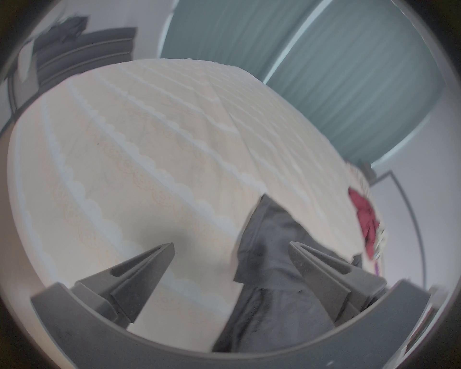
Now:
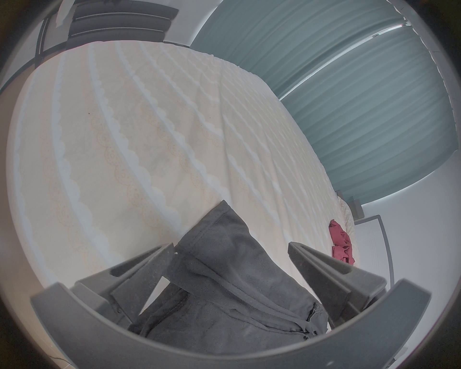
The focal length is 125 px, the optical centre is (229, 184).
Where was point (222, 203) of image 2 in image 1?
[264, 197]
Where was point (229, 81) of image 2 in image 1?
[217, 79]
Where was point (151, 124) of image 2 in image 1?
[169, 138]
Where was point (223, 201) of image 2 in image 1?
[264, 195]
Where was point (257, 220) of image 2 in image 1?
[293, 204]
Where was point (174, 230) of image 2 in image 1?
[231, 235]
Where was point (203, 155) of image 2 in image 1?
[229, 156]
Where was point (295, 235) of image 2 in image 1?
[325, 209]
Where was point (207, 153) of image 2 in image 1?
[231, 153]
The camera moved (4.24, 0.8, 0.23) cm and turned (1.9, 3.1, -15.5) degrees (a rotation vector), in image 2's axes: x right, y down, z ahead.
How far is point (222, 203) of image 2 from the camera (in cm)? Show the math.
In image 1: (264, 197)
Lens distortion: small
Without the rotation = (264, 197) rotated by (-1.9, -3.1, 15.5) degrees = (252, 209)
Disparity in x = 252 - 222 = 30 px
Pixels from centre = 252 - 229 = 23 px
Depth = (focal length * move right - pixels from centre * move ahead) / disparity = (125 * 4.24 - 23 * 0.23) / 30 = (530 - 5.29) / 30 = 524.71 / 30 = 17.5 cm
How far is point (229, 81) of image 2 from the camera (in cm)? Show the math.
In image 1: (217, 79)
Lens distortion: too large to triangulate
Estimated depth ~ 41.1 cm
